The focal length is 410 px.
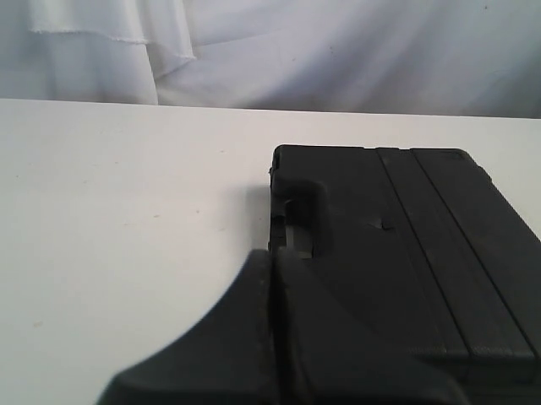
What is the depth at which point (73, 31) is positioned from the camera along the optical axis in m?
0.794

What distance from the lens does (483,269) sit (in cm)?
30.1

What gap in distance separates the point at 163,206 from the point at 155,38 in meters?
0.512

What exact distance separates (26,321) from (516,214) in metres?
0.408

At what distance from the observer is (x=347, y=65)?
0.841 meters

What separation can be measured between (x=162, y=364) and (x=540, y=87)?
0.989 meters

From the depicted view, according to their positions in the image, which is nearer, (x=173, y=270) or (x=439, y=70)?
(x=173, y=270)

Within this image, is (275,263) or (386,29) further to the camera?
(386,29)

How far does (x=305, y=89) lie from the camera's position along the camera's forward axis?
869mm

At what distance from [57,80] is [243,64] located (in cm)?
37.6

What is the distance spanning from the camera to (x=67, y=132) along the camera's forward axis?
59.9 centimetres

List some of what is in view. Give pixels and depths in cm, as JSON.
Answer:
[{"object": "case", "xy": [423, 245], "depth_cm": 32.1}]

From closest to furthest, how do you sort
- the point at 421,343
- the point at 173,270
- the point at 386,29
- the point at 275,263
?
1. the point at 275,263
2. the point at 421,343
3. the point at 173,270
4. the point at 386,29

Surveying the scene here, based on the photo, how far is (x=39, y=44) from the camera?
2.653 feet

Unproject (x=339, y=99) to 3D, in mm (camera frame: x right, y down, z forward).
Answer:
(149, -179, 881)

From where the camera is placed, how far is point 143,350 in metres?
0.303

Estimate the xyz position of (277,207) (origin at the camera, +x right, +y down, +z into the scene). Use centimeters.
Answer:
(0.8, 2.2, 38.5)

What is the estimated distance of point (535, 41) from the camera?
0.801 m
